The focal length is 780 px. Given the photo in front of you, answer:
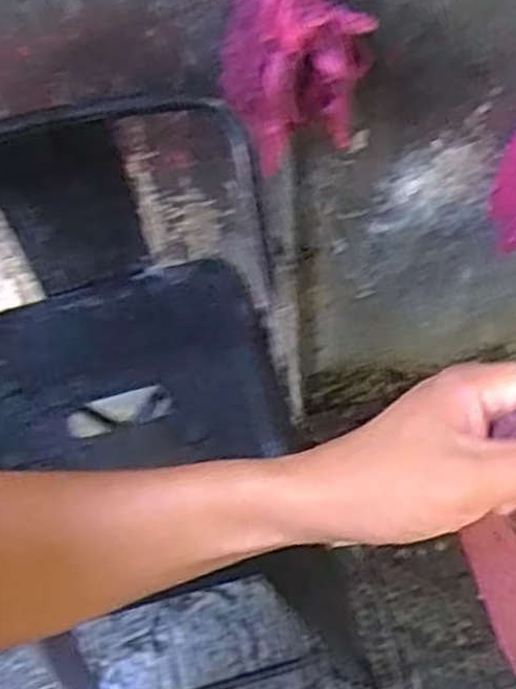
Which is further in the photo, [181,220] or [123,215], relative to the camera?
[181,220]

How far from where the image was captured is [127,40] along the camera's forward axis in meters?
0.761

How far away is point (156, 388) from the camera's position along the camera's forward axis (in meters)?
0.758

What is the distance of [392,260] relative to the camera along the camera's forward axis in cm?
114.8

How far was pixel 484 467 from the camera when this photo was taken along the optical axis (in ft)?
1.048

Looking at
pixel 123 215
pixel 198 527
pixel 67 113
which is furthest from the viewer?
pixel 123 215

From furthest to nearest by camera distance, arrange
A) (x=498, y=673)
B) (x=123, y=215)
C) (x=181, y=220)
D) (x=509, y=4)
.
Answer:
(x=498, y=673) > (x=181, y=220) > (x=509, y=4) > (x=123, y=215)

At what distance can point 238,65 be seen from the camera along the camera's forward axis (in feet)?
2.447

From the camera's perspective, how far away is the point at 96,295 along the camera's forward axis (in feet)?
2.600

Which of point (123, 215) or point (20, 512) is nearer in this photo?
point (20, 512)

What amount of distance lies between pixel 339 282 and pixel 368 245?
0.085 meters

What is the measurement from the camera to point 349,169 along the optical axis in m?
0.983

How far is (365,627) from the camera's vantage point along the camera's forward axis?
4.412ft

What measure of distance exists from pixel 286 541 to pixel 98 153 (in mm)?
407

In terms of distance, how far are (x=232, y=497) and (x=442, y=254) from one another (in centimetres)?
88.0

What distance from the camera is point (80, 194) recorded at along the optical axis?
68.6cm

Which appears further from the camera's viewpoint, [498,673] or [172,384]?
[498,673]

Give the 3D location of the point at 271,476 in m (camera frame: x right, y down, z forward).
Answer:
(0.006, 0.059, 0.360)

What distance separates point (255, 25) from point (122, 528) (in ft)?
1.733

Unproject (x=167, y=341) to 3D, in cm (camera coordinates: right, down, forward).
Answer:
(-8.9, -0.5, 76.9)

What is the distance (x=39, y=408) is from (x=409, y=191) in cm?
56.2

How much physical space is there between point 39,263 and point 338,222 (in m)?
0.448

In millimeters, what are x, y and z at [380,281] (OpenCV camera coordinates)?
(186, -98, 1186)
